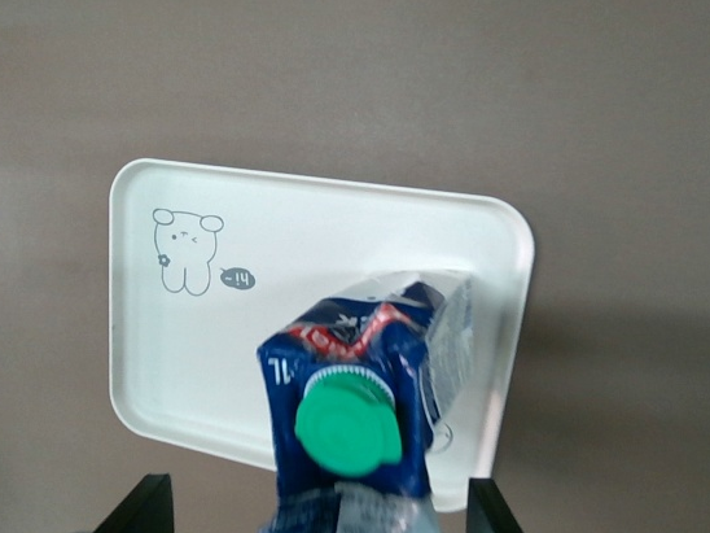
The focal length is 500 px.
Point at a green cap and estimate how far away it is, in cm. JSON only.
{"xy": [347, 432], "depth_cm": 15.6}
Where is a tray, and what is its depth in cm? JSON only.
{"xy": [223, 253], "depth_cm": 37.7}
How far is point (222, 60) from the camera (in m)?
0.350
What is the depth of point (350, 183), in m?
0.337
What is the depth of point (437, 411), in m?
0.186
